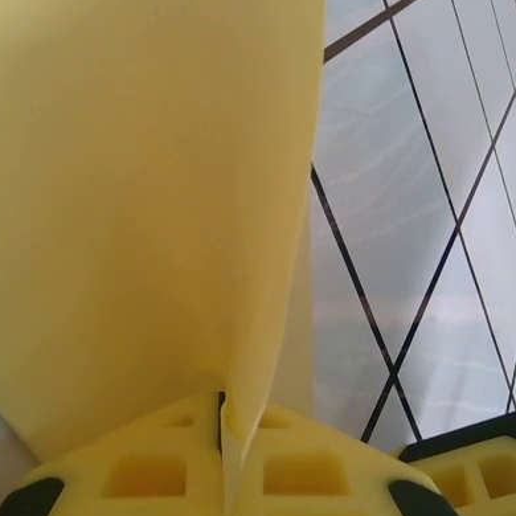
The side-to-side move that centers the gripper on the paper seen at (x=62, y=148) is 2.7 centimeters to the left.
Projected onto the approach axis, the distance from the fingertips to the paper seen at (x=62, y=148) comes to 1.4 centimeters.
